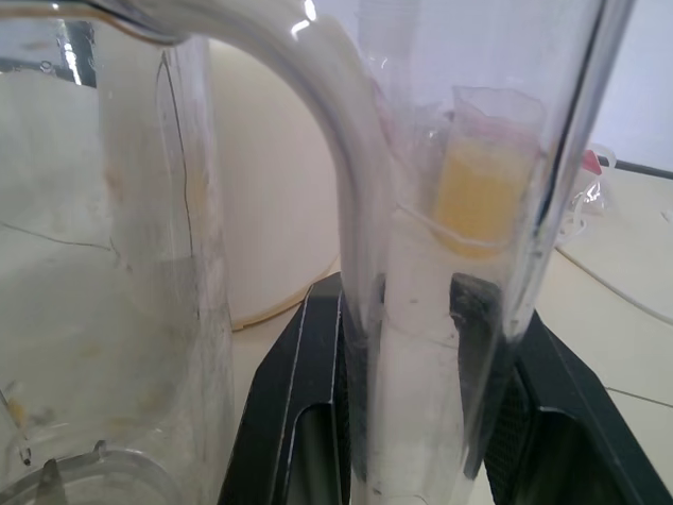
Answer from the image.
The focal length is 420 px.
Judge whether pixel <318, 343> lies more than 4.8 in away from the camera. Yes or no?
No.
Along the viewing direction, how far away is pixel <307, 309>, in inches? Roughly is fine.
Pixel <307, 309> sits about 3 in away.
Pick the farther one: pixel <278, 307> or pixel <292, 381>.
Pixel <278, 307> is further.
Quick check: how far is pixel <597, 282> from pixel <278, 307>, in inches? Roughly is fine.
Looks like 9 in.
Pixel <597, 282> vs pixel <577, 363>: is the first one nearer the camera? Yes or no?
No.
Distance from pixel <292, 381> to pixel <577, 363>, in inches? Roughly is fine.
Straight line: 2 in.
